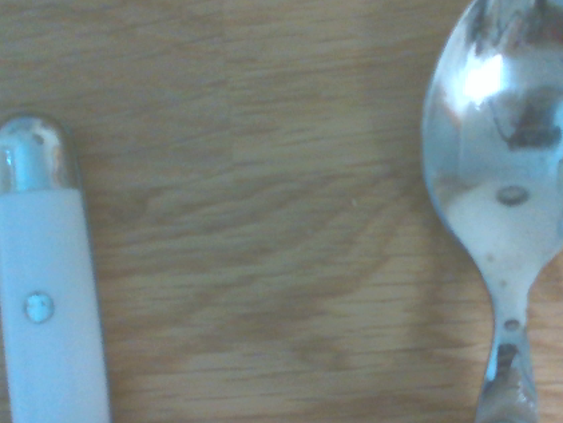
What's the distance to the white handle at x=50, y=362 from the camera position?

13.5 cm

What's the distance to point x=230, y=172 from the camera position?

15.0 cm

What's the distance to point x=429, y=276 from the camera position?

14.9 cm

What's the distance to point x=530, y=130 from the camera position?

13.5 cm

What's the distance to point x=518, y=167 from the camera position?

13.6 cm

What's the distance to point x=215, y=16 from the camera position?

15.1 cm

